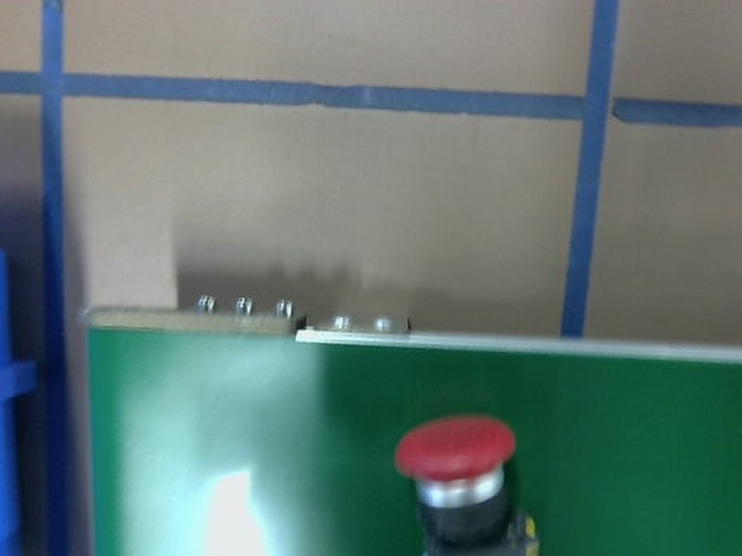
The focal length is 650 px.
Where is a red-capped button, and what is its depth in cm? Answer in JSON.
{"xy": [453, 448], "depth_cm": 23.1}
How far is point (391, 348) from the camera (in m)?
0.232
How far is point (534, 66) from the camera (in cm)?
28.3
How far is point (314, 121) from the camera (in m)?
0.292
